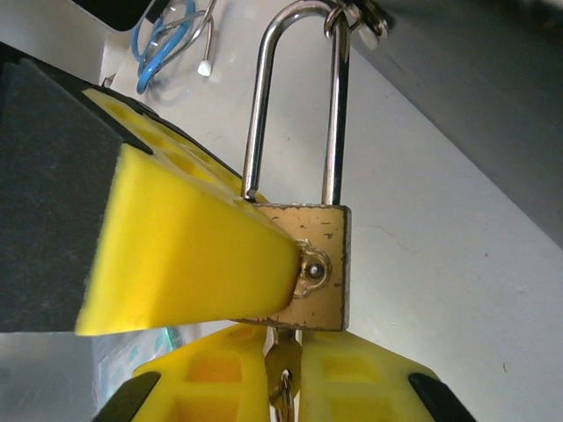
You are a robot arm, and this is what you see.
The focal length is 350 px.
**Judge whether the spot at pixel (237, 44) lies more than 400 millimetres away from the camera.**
no

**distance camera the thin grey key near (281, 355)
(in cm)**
Depth: 8 centimetres.

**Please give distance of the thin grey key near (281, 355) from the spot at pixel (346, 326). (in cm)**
Approximately 2 centimetres.

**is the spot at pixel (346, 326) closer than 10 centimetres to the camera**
yes

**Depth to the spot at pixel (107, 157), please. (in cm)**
Depth: 6 centimetres.

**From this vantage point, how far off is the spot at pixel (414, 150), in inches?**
I'd say 6 inches.

